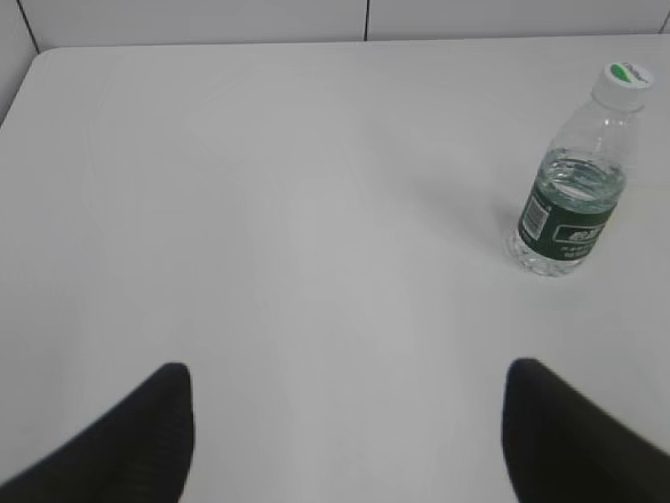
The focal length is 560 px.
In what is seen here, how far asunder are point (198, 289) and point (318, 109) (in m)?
0.265

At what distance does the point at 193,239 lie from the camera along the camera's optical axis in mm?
483

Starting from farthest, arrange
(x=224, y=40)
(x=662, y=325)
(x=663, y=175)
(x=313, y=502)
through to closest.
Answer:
(x=224, y=40) → (x=663, y=175) → (x=662, y=325) → (x=313, y=502)

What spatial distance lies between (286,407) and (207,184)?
0.238 meters

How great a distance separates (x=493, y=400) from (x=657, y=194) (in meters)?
0.288

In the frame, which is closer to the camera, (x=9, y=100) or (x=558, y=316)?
(x=558, y=316)

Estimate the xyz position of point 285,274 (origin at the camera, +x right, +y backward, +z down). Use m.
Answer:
(-0.041, -0.460, 0.019)

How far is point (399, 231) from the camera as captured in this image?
1.625 feet

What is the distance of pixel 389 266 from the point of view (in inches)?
18.47

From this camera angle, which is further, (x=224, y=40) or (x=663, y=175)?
(x=224, y=40)

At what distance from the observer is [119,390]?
39.2 cm

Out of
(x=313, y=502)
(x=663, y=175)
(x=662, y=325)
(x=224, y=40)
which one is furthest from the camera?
(x=224, y=40)

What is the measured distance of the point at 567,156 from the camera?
0.406 metres

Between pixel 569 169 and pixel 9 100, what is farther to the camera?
pixel 9 100

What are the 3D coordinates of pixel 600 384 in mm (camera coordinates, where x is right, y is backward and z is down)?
(188, -402, 94)

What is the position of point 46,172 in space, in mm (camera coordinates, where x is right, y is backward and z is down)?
(-272, -534, -75)

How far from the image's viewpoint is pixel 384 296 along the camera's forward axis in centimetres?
44.8

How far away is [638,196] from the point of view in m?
0.532

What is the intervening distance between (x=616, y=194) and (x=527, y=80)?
0.972ft

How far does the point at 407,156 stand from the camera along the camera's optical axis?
56.3 cm

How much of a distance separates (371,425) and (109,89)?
47.3 cm

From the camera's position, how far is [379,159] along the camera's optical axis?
22.03 inches

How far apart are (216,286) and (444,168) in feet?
0.826
